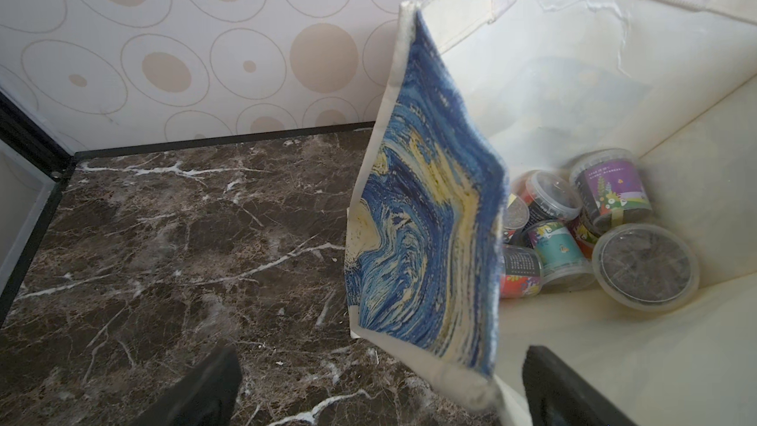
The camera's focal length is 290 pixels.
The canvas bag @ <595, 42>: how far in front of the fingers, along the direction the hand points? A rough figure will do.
22 cm
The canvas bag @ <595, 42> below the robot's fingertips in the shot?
no
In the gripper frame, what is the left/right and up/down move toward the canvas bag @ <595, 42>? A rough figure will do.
19 cm right, 8 cm up
